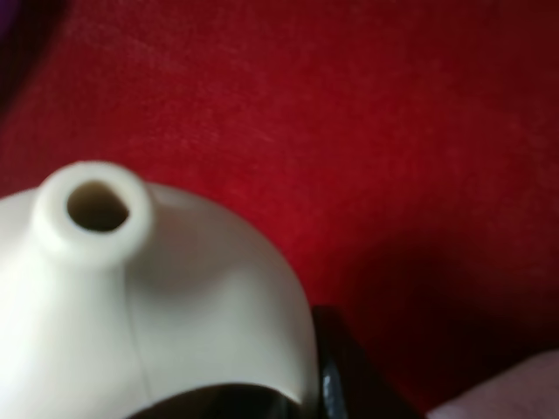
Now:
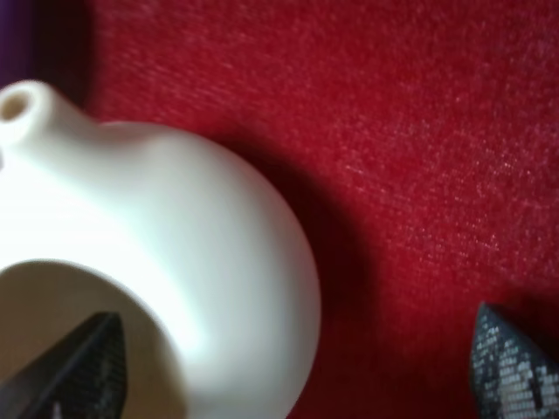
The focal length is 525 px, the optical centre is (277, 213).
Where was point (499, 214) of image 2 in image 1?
[307, 75]
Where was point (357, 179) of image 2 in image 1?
[227, 54]
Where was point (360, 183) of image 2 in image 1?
[229, 57]
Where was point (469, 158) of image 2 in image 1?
[289, 40]
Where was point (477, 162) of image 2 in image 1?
[293, 42]
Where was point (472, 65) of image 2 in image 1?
out of view
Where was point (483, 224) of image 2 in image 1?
[299, 82]
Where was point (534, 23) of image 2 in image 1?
out of view
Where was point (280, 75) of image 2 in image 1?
out of view
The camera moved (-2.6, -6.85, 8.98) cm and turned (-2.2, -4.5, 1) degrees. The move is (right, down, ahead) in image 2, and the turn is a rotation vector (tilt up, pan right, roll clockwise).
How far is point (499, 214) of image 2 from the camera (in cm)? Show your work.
In image 1: (307, 75)
Lens distortion: small
Corrected for the turn = (307, 75) rotated by (2.2, 4.5, -1) degrees = (347, 51)
Disparity in y = 51 - 214 = -163 px
Pixels from centre = 51 - 213 = -162 px
Depth = (focal length * move down - pixels from centre * move ahead) / disparity = (525 * (-6.85) - (-162) * 8.98) / (-163) = (-3596.25 - (-1454.76)) / (-163) = -2141.49 / (-163) = 13.1 cm
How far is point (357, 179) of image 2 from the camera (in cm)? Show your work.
In image 1: (227, 54)
Lens distortion: small
Corrected for the turn = (227, 54) rotated by (2.2, 4.5, -1) degrees = (265, 33)
Disparity in y = 33 - 179 = -146 px
Pixels from centre = 33 - 213 = -180 px
Depth = (focal length * move down - pixels from centre * move ahead) / disparity = (525 * (-6.85) - (-180) * 8.98) / (-146) = (-3596.25 - (-1616.4)) / (-146) = -1979.85 / (-146) = 13.6 cm
